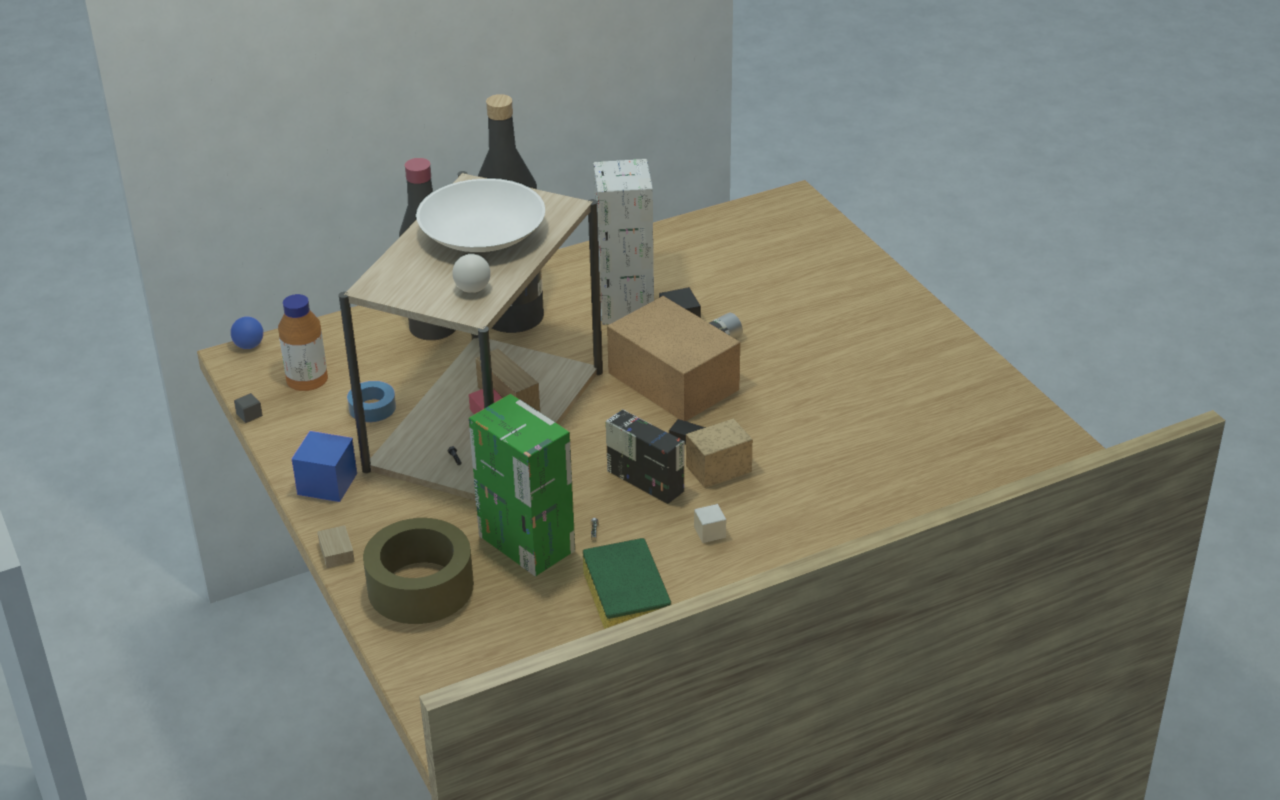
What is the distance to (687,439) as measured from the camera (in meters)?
2.127

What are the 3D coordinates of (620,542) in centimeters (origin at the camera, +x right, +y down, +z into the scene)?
(-2.0, 14.9, 200.6)

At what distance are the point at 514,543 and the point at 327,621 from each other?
2.991 ft

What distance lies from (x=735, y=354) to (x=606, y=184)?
25.6 cm

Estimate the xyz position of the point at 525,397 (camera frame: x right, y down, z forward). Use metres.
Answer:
(-0.131, -0.003, 2.194)

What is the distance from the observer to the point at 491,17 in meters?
2.549

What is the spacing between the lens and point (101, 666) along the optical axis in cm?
277.9

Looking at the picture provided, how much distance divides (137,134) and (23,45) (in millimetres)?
2135

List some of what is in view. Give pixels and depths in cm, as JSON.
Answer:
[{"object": "ball", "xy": [471, 273], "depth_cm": 198.6}]

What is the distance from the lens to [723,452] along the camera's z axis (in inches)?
82.94

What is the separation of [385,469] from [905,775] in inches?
26.02

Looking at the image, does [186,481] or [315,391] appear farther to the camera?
[186,481]

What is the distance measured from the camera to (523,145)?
2.685m

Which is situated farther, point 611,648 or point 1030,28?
point 1030,28

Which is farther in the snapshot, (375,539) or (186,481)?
(186,481)

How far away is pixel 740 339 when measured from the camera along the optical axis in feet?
7.704

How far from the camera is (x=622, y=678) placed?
1766 mm

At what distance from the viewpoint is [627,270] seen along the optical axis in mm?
2331
